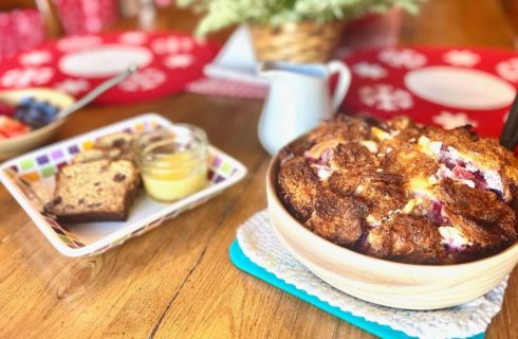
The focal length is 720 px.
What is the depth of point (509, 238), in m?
0.590
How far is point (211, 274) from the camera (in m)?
0.664
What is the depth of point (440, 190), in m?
0.600
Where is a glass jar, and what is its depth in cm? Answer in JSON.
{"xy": [172, 161], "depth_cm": 73.9}
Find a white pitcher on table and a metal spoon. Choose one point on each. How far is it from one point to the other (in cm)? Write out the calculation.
White pitcher on table: pixel (298, 100), depth: about 80.9 cm
Metal spoon: pixel (96, 92), depth: about 85.5 cm
Difference across the image: about 23.6 cm
Depth difference = 85.5 - 80.9 = 4.6 cm
Distance = sqrt(difference across the image^2 + depth difference^2) = sqrt(23.6^2 + 4.6^2) = 24.0 cm
